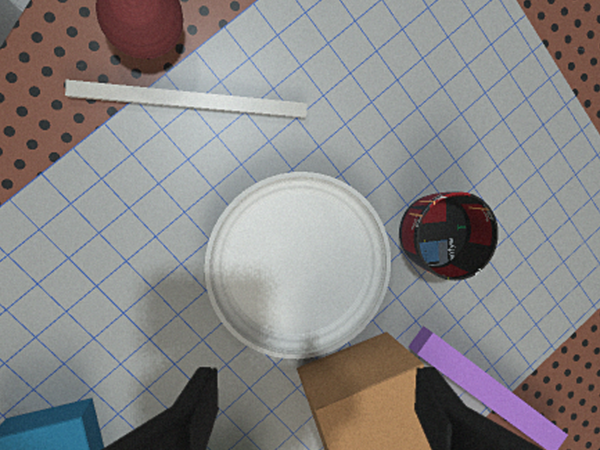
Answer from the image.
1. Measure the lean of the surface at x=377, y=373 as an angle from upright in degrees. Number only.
0
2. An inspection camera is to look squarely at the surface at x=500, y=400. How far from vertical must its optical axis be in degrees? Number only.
0
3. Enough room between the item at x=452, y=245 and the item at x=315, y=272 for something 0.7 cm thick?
Yes.
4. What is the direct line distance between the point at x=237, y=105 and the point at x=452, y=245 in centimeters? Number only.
18.9
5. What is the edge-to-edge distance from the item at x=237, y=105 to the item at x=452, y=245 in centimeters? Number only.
10.0
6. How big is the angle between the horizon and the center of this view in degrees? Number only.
78
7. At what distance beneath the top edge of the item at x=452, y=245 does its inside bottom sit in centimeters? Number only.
3.3
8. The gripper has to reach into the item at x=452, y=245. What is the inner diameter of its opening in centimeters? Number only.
5.8
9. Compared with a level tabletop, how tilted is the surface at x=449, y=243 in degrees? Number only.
0
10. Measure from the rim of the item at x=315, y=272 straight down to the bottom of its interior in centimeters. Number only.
0.9
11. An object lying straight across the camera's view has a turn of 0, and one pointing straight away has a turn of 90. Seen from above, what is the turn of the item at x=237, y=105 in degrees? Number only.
3
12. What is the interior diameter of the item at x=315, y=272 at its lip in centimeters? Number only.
12.5
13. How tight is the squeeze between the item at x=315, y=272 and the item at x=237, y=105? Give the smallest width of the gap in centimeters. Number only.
3.8
